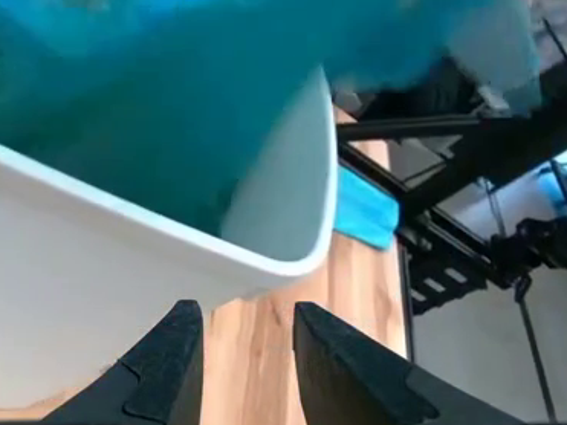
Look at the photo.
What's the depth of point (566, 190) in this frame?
3499 mm

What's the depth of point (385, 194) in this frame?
793 mm

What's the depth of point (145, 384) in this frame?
64 mm

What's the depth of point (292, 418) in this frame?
494 mm

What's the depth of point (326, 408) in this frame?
87 mm

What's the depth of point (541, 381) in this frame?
2406 mm

